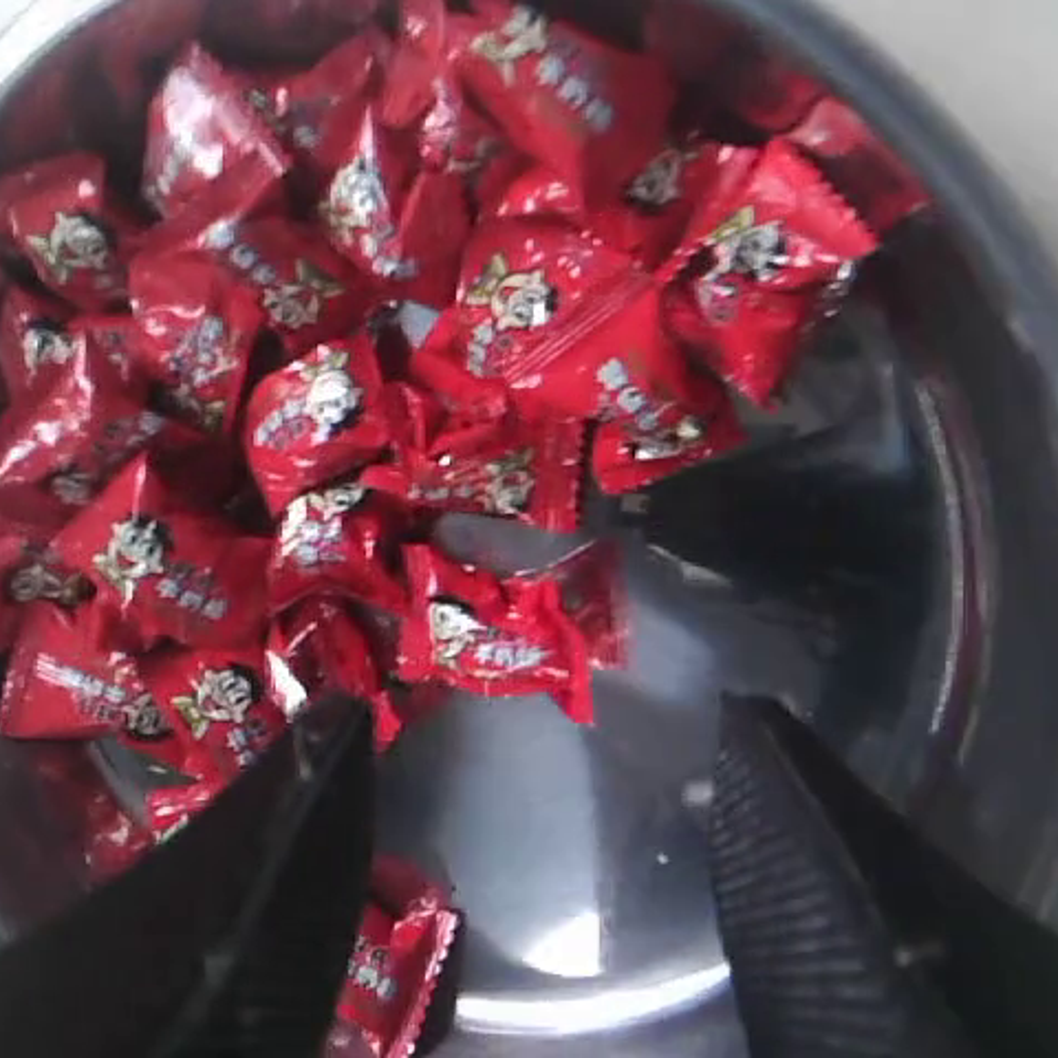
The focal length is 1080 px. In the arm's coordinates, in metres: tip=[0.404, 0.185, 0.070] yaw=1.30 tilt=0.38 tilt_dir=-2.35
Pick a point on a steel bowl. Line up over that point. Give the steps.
Steel bowl: at (913, 567)
Going straight down, the gripper lands at: (701, 579)
Offset right in the picture ≈ 0.038 m
Offset up in the picture ≈ 0.006 m
Picture right, in the arm's axes = (cos(yaw), sin(yaw)) = (cos(1.30), sin(1.30)) = (0.267, 0.964)
Picture up, in the arm's axes = (-sin(yaw), cos(yaw)) = (-0.964, 0.267)
Move = offset right × picture right + offset up × picture up = 0.038 × (0.267, 0.964) + 0.006 × (-0.964, 0.267) = (0.004, 0.038) m
Goal = tip + move = (0.404, 0.185) + (0.004, 0.038) = (0.408, 0.223) m
Distance to move = √(0.004² + 0.038²) = 0.038 m
Lined up to begin with (within 0.02 m)? 0.038 ≥ 0.02, so no
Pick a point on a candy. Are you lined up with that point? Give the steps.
Candy: at (173, 571)
Going straight down, the gripper lands at: (701, 579)
Offset right in the picture ≈ -0.090 m
Offset up in the picture ≈ 0.001 m
Picture right, in the arm's axes = (cos(yaw), sin(yaw)) = (cos(1.30), sin(1.30)) = (0.267, 0.964)
Picture up, in the arm's axes = (-sin(yaw), cos(yaw)) = (-0.964, 0.267)
Move = offset right × picture right + offset up × picture up = -0.090 × (0.267, 0.964) + 0.001 × (-0.964, 0.267) = (-0.025, -0.086) m
Goal = tip + move = (0.404, 0.185) + (-0.025, -0.086) = (0.379, 0.099) m
Distance to move = √((-0.025)² + (-0.086)²) = 0.090 m
Lined up (within 0.02 m)? 0.090 ≥ 0.02, so no
